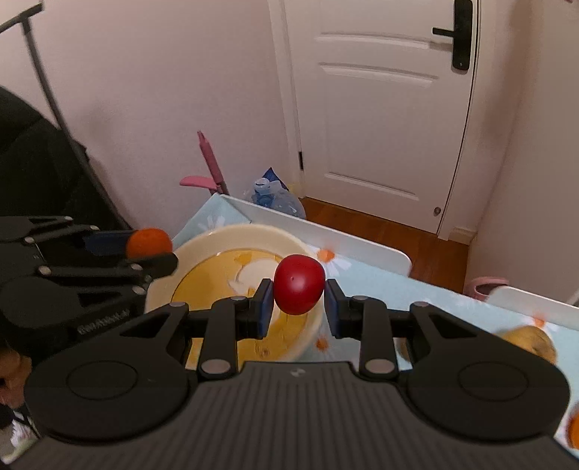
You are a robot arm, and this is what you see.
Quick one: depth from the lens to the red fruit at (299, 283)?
Roughly 5.4 in.

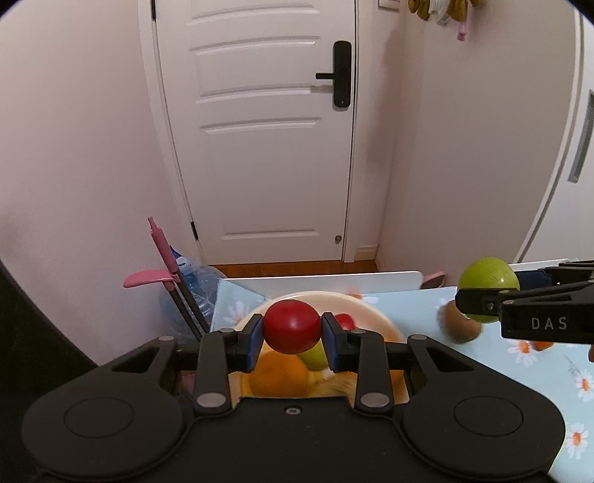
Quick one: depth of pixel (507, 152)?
Roughly 17.0 in.

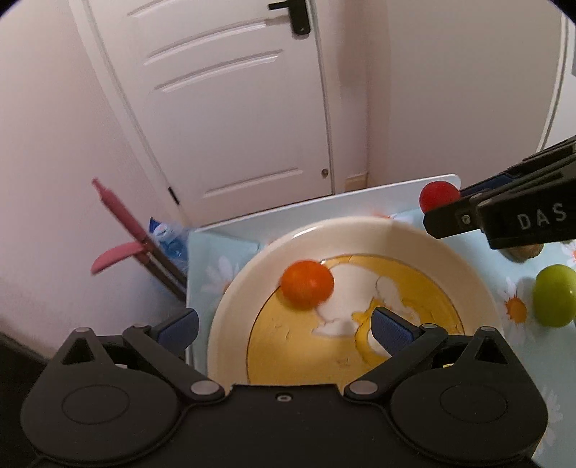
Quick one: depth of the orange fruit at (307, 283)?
Roughly 7.3 in.

